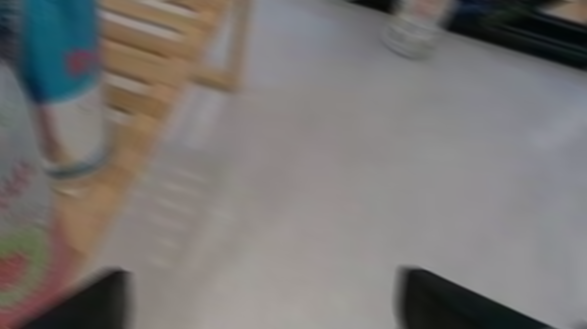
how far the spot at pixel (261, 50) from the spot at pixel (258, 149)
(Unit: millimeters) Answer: 149 mm.
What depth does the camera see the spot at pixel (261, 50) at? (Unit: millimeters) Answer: 609 mm.
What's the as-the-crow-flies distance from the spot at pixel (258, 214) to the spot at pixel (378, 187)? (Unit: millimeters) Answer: 125 mm.
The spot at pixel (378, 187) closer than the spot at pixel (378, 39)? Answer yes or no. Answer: Yes.
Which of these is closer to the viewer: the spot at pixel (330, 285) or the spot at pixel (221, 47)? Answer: The spot at pixel (330, 285).
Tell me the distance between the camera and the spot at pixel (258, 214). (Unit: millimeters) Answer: 469 mm.
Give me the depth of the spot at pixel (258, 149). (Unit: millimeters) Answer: 516 mm.
